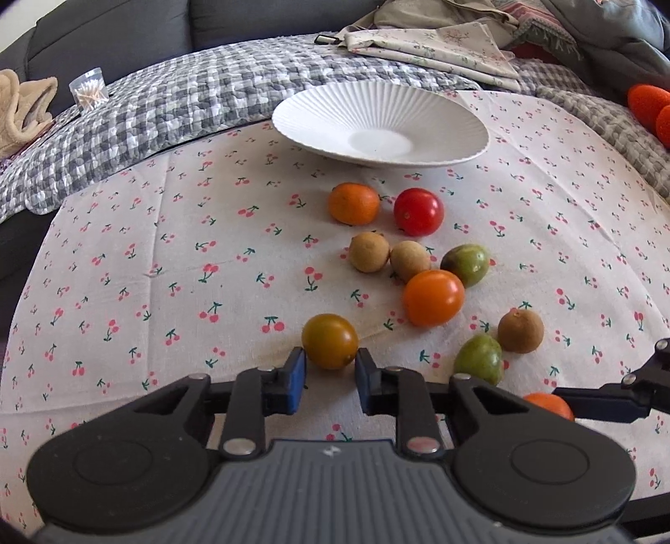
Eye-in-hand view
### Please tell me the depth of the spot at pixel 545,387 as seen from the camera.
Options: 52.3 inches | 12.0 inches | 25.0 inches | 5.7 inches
5.7 inches

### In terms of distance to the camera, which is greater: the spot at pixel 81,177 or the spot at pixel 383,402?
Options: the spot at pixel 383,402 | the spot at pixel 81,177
the spot at pixel 81,177

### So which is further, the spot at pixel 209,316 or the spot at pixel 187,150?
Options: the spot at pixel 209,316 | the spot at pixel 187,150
the spot at pixel 187,150

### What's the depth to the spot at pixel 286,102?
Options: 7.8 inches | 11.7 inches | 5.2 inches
11.7 inches

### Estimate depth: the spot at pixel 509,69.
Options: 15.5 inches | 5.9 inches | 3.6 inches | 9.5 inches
15.5 inches

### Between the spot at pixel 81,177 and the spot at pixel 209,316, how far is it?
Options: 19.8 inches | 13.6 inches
13.6 inches

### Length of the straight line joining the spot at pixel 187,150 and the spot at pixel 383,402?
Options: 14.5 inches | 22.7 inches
14.5 inches

